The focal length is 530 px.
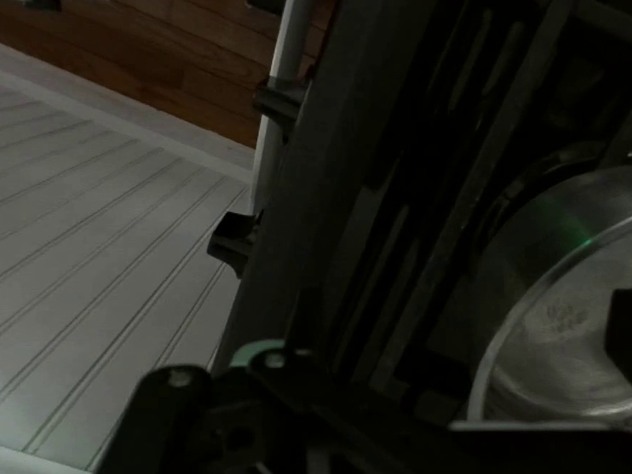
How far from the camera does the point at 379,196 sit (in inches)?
10.21

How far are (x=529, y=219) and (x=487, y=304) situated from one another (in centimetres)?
4.2

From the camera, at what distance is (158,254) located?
70.7 cm

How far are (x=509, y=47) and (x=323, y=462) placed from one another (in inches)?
7.46

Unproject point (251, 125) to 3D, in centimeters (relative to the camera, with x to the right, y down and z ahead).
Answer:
(-14.2, -24.9, 120.2)

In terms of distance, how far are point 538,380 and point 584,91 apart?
143 mm

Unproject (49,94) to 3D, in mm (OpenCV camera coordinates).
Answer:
(-499, -268, 1057)

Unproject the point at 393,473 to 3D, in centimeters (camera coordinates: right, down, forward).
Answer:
(1.1, 3.5, 7.6)

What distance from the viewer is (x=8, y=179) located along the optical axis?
74.5 cm

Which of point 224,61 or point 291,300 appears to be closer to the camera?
point 291,300

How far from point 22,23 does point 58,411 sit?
1.02 meters

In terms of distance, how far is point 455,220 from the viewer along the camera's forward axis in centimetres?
22.9

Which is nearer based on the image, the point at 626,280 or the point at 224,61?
the point at 626,280

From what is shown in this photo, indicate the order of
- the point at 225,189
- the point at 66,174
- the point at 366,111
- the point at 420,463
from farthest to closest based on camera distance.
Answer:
the point at 225,189, the point at 66,174, the point at 366,111, the point at 420,463

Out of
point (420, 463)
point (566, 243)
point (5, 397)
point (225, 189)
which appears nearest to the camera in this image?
point (420, 463)

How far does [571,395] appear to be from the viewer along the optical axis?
0.812ft

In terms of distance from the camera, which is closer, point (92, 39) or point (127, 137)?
point (127, 137)

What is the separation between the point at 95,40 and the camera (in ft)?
3.85

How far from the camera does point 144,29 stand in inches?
45.43

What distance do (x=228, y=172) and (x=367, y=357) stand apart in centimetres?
83.9

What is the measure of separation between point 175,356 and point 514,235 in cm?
42.5

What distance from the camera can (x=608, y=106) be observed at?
24.9 centimetres

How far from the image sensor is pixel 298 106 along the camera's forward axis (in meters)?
0.30
